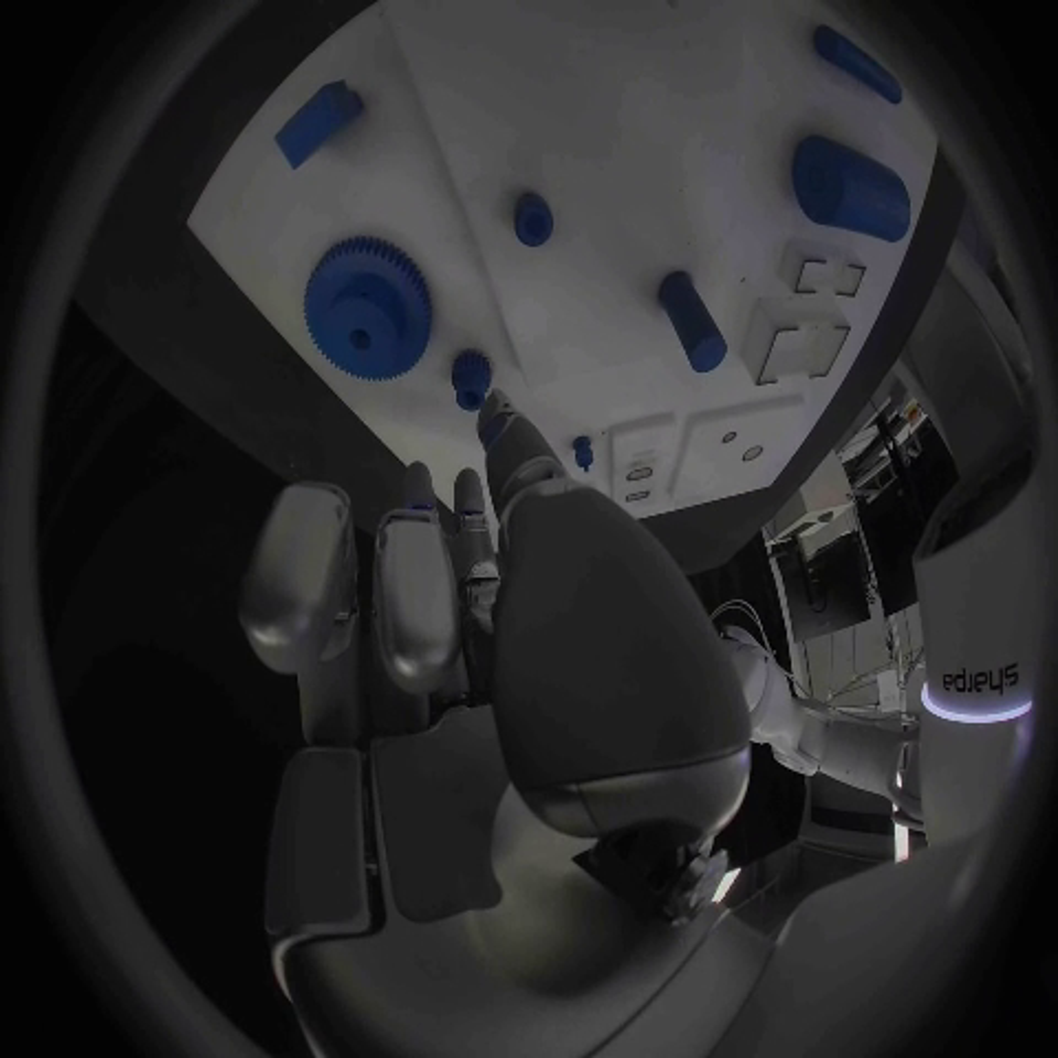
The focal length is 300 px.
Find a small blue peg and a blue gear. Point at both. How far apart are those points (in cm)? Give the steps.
Small blue peg: pixel (470, 375), depth ≈ 14.6 cm
Blue gear: pixel (364, 305), depth ≈ 10.1 cm
Difference across the image ≈ 4.1 cm
Depth difference = 14.6 - 10.1 = 4.5 cm
Distance = √(difference across the image² + depth difference²) = √(4.1² + 4.5²) = 6.1 cm
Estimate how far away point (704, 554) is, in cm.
53.3
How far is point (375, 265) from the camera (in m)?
0.096
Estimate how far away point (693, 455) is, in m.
0.238
